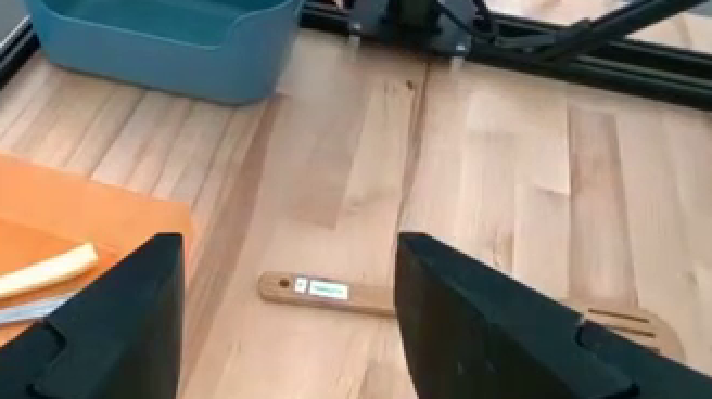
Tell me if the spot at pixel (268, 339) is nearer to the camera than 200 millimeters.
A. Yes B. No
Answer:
B. No
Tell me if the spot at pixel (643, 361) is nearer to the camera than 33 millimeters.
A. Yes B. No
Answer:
B. No
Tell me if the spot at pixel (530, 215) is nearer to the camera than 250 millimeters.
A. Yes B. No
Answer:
B. No
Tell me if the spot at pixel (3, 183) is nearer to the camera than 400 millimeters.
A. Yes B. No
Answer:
B. No
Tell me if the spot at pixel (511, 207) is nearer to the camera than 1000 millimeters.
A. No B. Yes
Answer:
B. Yes
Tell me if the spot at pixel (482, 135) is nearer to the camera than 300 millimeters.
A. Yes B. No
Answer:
B. No
